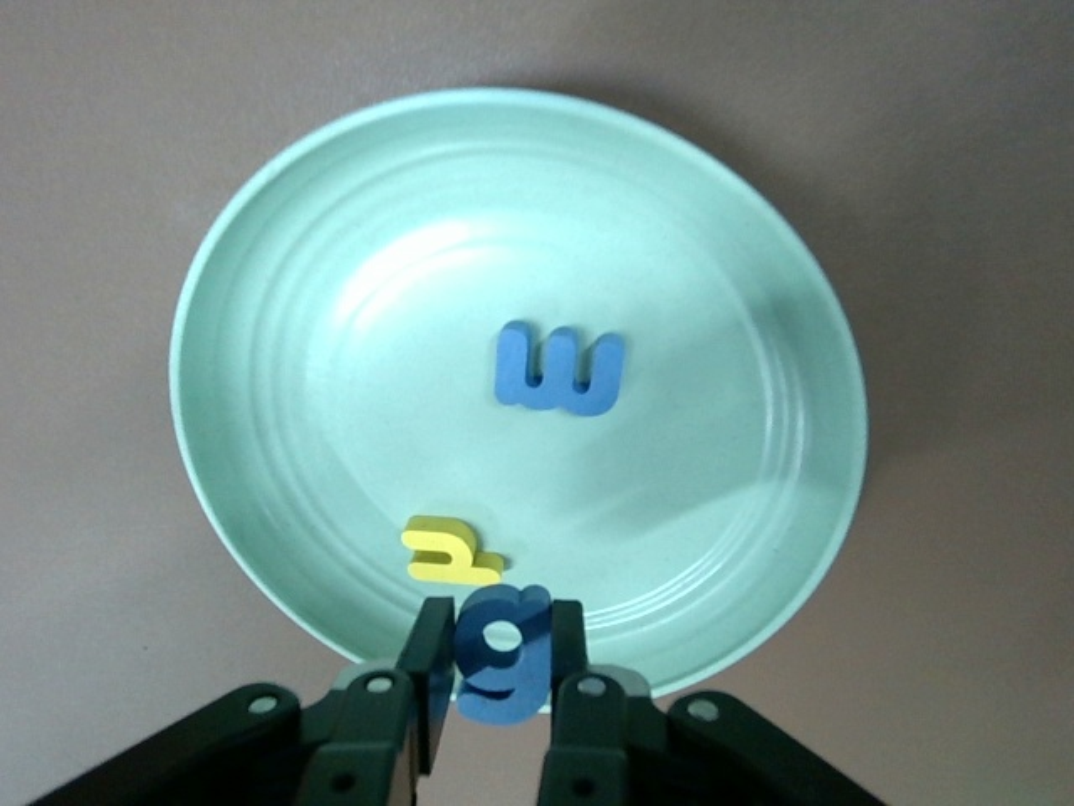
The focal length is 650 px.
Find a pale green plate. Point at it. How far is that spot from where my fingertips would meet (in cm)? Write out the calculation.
Where the fingertips would meet: pixel (501, 656), depth ≈ 16.4 cm
Pale green plate: pixel (338, 336), depth ≈ 20.2 cm
Forward = object depth − fingertip depth = 20.2 − 16.4 = 3.8 cm
Right of the fingertips ≈ -5.3 cm
Down from the fingertips ≈ -8.5 cm
Straight-line distance = √(forward² + right² + down²) = √(3.8² + (-5.3)² + (-8.5)²) = 10.7 cm
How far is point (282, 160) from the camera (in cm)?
15.7
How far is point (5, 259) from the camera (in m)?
0.209
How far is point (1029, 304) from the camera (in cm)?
17.5
